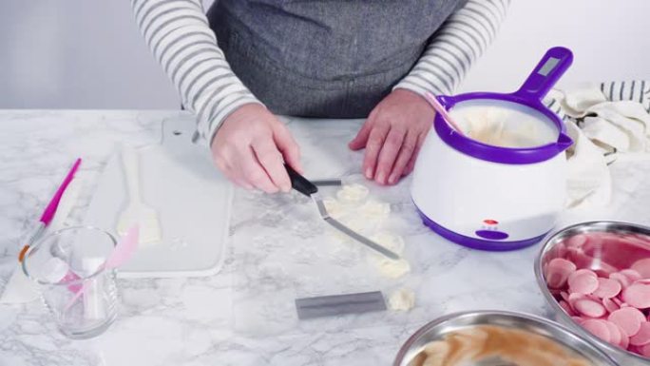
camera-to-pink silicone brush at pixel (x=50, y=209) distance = 103 centimetres
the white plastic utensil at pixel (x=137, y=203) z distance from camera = 105 centimetres
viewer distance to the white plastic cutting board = 106 centimetres
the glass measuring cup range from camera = 94 centimetres
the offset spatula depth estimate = 104 centimetres
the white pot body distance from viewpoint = 97 centimetres
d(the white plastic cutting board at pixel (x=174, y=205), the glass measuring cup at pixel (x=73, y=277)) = 16 centimetres
